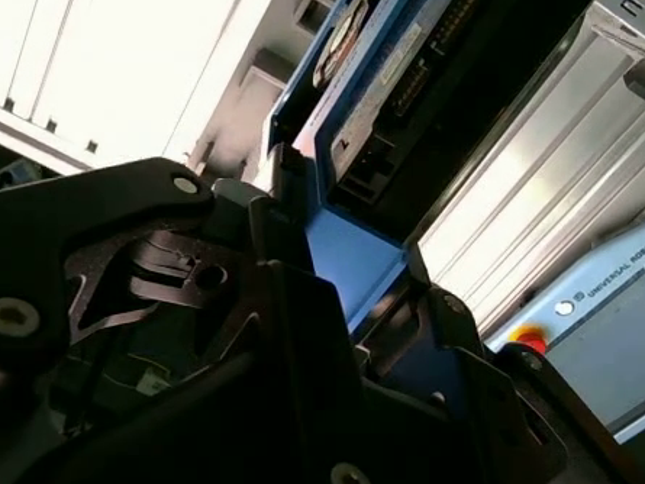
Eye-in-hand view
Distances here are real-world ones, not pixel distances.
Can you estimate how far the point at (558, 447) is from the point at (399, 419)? roughly 4.3 cm
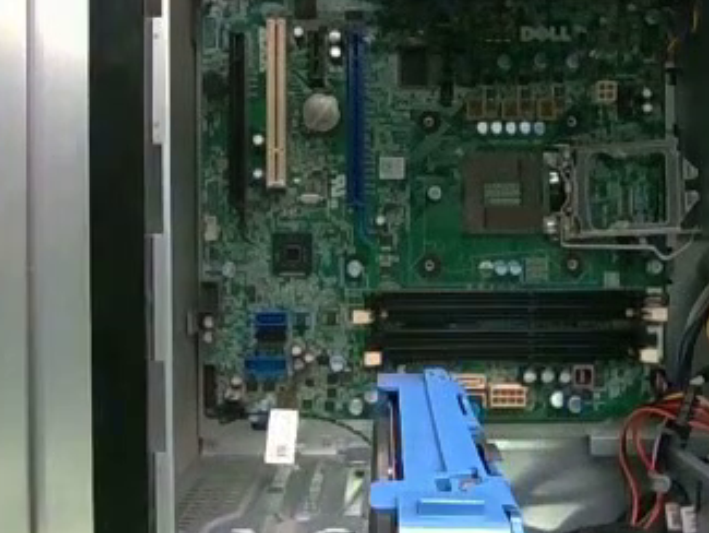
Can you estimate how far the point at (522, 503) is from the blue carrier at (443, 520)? roughly 35.4 cm
